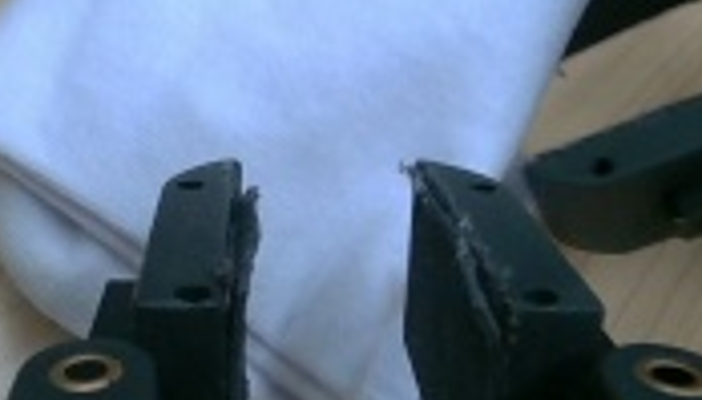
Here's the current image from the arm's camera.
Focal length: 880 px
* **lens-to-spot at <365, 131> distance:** 4.8 in
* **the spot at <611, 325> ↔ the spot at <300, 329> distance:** 3.7 in
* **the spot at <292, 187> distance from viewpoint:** 4.6 in
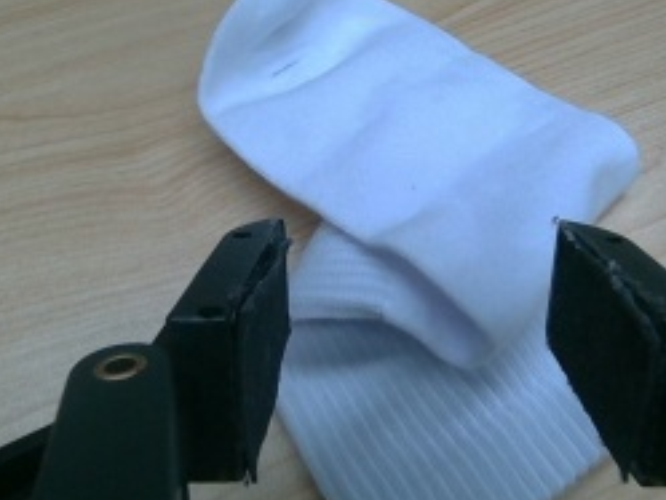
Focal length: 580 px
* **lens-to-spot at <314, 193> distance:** 5.0 in
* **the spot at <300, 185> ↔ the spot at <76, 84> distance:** 4.1 in
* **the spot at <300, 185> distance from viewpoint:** 5.1 in
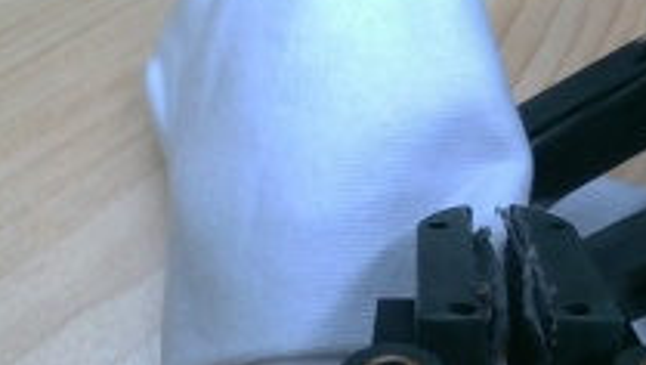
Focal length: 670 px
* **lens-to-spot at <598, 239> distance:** 4.2 in
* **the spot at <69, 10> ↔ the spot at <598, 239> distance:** 6.0 in
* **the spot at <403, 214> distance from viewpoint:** 3.8 in
